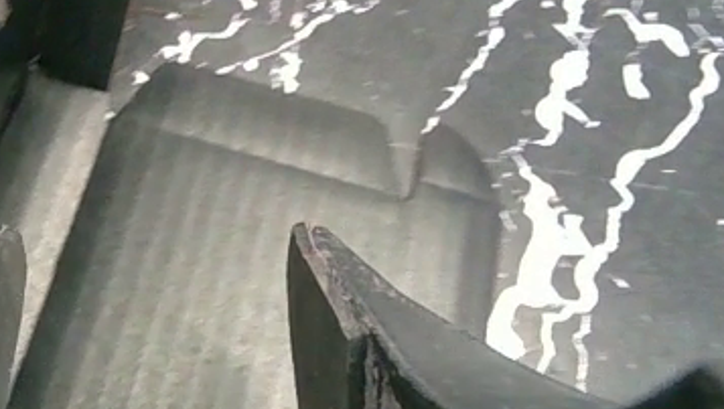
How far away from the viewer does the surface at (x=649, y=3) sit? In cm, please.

28.4

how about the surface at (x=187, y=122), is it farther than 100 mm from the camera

Yes.

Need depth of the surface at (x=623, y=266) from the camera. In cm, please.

24.5

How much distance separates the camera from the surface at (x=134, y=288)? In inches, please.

8.1

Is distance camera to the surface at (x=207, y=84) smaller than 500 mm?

Yes.

